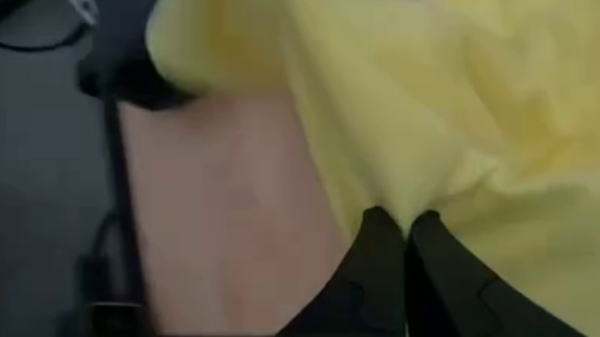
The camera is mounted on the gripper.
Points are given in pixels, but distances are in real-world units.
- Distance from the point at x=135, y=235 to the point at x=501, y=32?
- 284mm
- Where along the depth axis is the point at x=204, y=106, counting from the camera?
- 380mm
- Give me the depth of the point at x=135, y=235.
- 379mm
